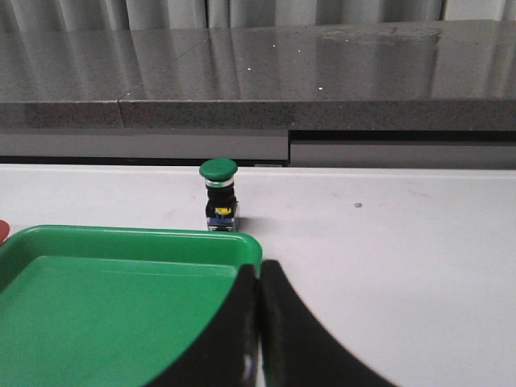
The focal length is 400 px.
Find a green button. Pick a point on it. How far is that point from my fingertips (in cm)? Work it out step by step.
Where the fingertips would meet: pixel (265, 293), depth ≈ 11.7 cm
Green button: pixel (218, 169), depth ≈ 39.1 cm
Forward = object depth − fingertip depth = 39.1 − 11.7 = 27.4 cm
Right of the fingertips ≈ -4.0 cm
Down from the fingertips ≈ -4.6 cm
Total distance = √(forward² + right² + down²) = √(27.4² + (-4.0)² + (-4.6)²) = 28.1 cm
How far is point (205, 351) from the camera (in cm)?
7.1
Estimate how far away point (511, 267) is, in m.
0.36
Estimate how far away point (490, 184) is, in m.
0.49
